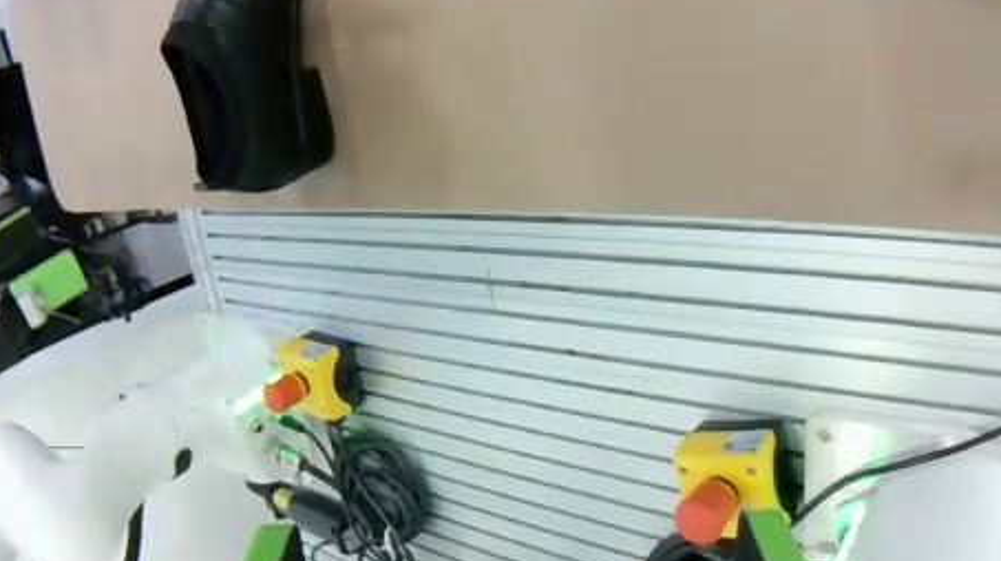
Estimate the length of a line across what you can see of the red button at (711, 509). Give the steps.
Physical span ≈ 5.0 cm
Endpoints: (685, 536), (733, 488)
Span in the image = √((733 − 685)² + (536 − 488)²) = 68 px
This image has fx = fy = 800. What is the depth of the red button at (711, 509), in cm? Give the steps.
Distance from the camera = focal length × physical span / span in the image = 800 × 5.0 / 68 = 58.8 cm
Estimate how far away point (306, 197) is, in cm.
61.3
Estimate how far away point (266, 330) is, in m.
0.983
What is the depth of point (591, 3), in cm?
40.8
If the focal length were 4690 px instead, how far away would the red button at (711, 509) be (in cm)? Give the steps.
Distance from the camera = focal length × physical span / span in the image = 4690 × 5.0 / 68 = 344.9 cm
